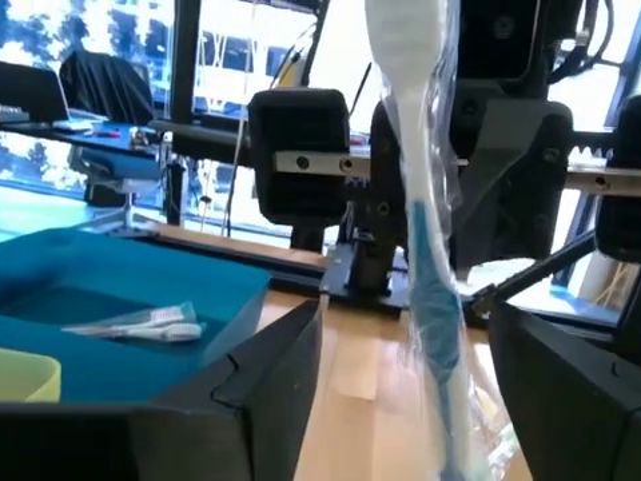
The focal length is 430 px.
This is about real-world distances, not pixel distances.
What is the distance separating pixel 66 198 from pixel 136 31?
140.6 centimetres

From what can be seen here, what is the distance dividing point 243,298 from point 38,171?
3.714 meters

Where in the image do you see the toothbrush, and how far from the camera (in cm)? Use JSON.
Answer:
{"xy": [430, 273], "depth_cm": 9.4}

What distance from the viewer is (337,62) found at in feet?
2.827

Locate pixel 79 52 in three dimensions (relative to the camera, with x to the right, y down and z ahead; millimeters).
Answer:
(-1435, -1126, 2744)

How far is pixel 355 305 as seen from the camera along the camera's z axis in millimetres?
567

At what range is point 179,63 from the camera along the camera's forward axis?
1.002m

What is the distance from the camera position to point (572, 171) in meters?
0.154

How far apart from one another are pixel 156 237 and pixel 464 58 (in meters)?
0.593

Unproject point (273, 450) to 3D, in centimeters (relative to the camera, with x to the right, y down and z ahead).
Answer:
(-0.7, 3.4, 7.0)

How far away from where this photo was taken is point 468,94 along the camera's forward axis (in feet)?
0.566

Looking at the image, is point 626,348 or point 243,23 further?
point 243,23

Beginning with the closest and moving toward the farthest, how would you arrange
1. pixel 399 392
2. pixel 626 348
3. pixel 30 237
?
pixel 399 392 → pixel 30 237 → pixel 626 348

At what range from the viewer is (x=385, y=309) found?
0.561m

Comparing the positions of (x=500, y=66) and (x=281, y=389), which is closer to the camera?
(x=281, y=389)

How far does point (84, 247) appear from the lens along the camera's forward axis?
51.6cm

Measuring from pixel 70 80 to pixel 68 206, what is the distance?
1035 mm

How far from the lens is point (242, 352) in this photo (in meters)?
0.076
